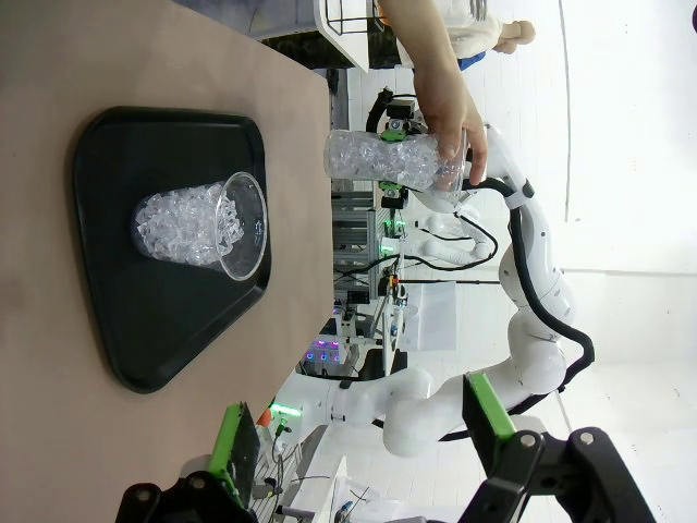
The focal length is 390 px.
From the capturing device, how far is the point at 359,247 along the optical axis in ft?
7.76

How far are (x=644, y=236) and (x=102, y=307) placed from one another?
404.5 centimetres

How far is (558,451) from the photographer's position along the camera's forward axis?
10.5 centimetres

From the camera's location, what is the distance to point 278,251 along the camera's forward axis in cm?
66.2

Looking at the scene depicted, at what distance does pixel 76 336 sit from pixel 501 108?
3.60 m

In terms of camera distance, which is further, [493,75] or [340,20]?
[493,75]

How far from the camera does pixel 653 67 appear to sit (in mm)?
2471

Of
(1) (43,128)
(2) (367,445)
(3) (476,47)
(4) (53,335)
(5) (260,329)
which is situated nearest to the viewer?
(1) (43,128)

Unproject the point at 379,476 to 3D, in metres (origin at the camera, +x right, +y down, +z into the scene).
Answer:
(0.144, 1.319, 2.473)

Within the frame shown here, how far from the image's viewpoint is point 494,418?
0.12 metres

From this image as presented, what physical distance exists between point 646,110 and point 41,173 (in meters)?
4.06

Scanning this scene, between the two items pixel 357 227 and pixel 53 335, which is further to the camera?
pixel 357 227

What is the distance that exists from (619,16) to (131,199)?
4.10m

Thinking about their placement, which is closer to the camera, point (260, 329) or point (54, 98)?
point (54, 98)

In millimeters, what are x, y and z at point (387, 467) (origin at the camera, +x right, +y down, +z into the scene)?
(201, 1287, 2546)

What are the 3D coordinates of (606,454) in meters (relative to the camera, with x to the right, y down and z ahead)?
(0.073, 0.051, 0.092)

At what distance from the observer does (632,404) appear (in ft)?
8.98

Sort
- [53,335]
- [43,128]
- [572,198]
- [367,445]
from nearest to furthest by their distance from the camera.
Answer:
[43,128]
[53,335]
[367,445]
[572,198]

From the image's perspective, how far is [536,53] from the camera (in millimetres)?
2828

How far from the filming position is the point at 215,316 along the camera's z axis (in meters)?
0.48

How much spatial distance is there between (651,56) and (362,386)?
153.76 inches

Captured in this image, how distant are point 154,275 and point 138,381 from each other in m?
0.11

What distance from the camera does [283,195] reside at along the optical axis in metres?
0.65
